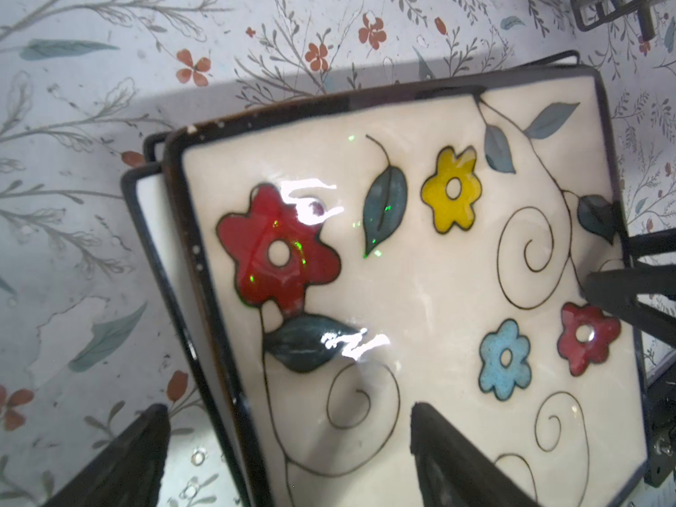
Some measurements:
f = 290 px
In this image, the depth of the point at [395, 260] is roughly 11.8 cm.
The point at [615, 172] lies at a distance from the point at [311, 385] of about 18.9 cm.
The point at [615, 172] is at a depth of 17.7 cm.
